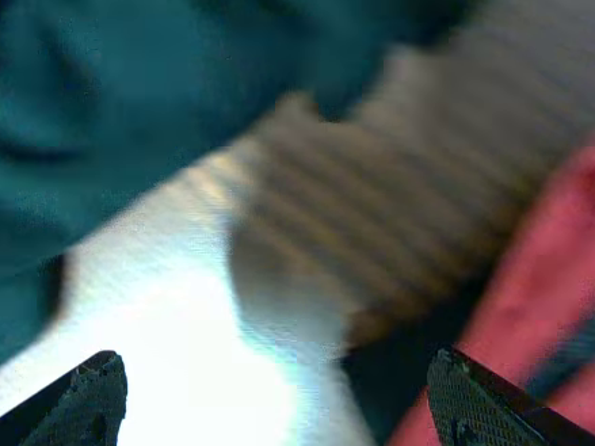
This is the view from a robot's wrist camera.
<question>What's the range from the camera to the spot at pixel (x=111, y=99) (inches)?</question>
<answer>5.1 in</answer>
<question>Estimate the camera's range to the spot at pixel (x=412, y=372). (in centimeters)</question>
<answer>14.4 cm</answer>
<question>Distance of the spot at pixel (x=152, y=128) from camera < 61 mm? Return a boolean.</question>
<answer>false</answer>
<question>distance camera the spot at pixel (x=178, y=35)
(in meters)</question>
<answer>0.123 m</answer>
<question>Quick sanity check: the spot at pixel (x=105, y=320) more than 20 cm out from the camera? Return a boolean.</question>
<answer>false</answer>
